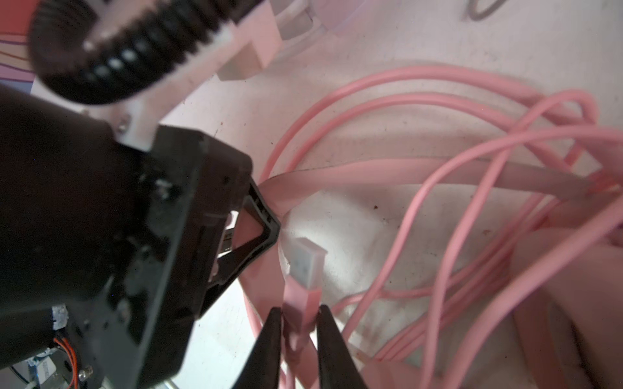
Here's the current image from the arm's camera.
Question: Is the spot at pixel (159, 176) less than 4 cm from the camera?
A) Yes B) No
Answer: B

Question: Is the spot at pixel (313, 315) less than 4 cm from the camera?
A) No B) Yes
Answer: A

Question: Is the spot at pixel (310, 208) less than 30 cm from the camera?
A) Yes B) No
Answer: A

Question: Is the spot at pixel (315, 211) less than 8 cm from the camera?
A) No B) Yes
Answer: A

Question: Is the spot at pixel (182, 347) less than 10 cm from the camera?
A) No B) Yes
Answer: B

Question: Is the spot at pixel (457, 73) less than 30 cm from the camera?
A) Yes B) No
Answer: A

